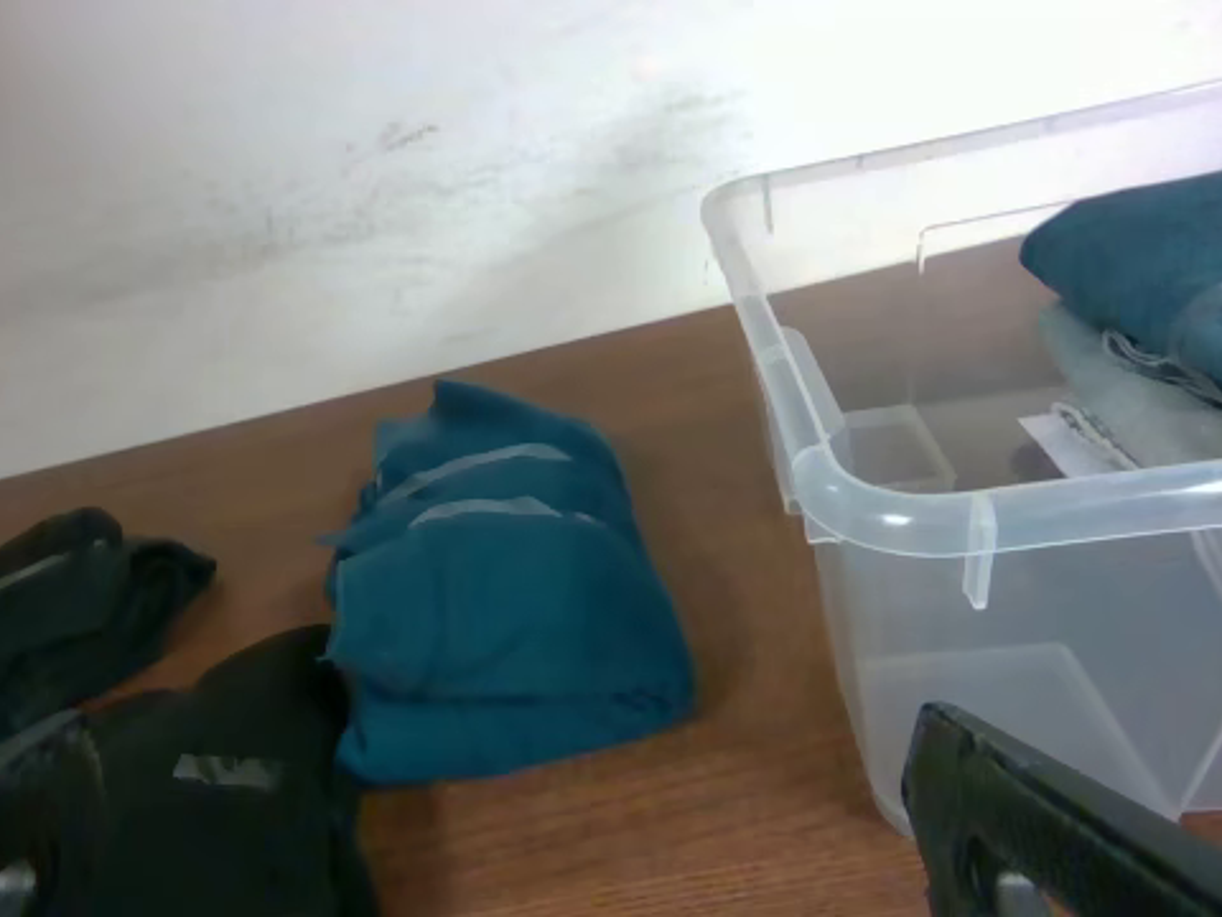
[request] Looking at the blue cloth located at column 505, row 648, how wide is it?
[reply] 4.5 in
